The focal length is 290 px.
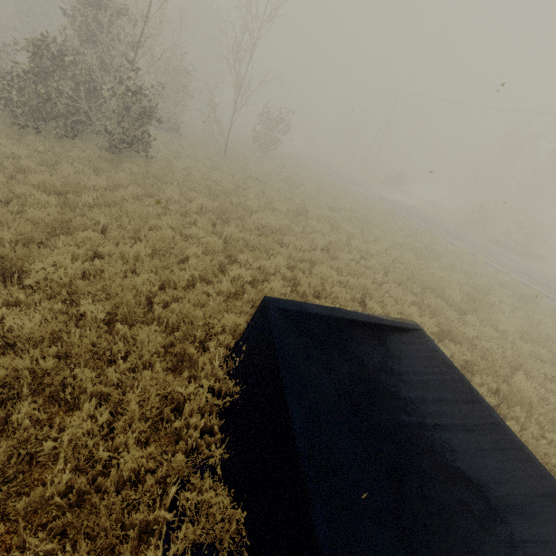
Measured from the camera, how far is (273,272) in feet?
26.7

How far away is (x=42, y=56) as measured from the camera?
35.5ft

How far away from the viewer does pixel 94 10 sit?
12.0 meters

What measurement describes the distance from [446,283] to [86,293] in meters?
11.4

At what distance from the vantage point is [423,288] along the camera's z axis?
10504mm

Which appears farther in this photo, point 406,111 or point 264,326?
point 406,111

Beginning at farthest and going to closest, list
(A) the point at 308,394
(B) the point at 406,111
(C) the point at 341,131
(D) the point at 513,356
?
(B) the point at 406,111, (C) the point at 341,131, (D) the point at 513,356, (A) the point at 308,394

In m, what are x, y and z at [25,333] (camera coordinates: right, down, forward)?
(-3.51, 0.76, 3.97)

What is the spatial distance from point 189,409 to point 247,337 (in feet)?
4.11

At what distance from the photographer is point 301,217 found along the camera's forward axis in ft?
43.0

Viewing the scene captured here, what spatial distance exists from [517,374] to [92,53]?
17.5 metres

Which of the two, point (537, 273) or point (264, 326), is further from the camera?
point (537, 273)

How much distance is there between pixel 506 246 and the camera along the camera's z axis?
2418 centimetres

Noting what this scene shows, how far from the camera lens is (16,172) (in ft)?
27.9

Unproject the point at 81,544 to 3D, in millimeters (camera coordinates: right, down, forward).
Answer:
(-1749, 2373, 2563)

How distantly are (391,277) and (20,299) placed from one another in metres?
9.63

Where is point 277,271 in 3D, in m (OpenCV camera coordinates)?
(-0.03, -0.18, 8.15)

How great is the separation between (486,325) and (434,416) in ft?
21.8

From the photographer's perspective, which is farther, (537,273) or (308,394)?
(537,273)

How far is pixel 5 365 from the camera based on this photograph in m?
3.21

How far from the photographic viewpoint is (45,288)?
4.86 metres

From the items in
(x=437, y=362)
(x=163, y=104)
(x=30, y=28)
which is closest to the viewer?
(x=437, y=362)
